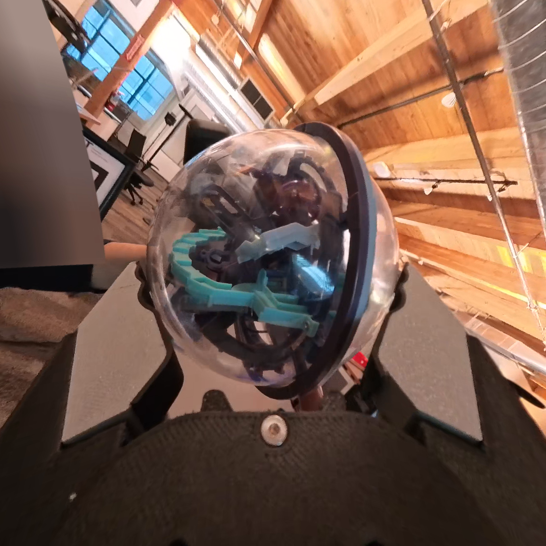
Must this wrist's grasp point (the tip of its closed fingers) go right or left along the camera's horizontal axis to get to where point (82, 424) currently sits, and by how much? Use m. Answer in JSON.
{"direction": "left", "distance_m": 0.045}

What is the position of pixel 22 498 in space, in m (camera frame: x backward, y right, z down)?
(-0.043, -0.047, 0.043)

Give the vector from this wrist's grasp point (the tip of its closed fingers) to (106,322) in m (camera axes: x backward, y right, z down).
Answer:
(0.071, -0.059, 0.032)

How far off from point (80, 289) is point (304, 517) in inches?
15.33

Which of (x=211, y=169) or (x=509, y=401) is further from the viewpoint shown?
(x=211, y=169)

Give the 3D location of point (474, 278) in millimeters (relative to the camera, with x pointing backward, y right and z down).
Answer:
(-3964, 3491, 91)

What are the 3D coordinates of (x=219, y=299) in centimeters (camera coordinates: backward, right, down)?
(-10.0, -2.4, 1.2)

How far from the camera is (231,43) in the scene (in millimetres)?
4074

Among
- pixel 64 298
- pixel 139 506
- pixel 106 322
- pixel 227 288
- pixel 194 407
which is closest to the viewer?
pixel 139 506

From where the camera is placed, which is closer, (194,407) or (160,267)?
(160,267)

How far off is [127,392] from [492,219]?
4.251 meters

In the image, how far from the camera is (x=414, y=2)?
1956mm

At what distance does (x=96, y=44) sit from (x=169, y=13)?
7.729ft

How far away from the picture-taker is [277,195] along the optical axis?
0.108m

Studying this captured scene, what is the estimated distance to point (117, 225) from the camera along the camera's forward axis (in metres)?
2.948

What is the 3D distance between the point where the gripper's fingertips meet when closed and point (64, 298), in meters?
1.950

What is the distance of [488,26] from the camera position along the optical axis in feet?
5.666

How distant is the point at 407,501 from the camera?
4.1cm

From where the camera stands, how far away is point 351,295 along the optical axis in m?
0.086

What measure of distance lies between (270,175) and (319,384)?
0.323 feet

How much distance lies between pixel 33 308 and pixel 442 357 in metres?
1.913

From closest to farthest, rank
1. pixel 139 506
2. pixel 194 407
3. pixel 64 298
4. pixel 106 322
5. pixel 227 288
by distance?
pixel 139 506 < pixel 106 322 < pixel 227 288 < pixel 194 407 < pixel 64 298

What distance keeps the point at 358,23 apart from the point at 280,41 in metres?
1.604

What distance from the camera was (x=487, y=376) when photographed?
6.5 centimetres

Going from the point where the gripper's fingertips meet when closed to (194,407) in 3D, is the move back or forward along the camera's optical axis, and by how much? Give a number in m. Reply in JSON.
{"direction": "forward", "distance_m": 0.453}

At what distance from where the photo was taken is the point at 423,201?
4.026 meters

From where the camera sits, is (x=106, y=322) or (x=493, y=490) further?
(x=106, y=322)
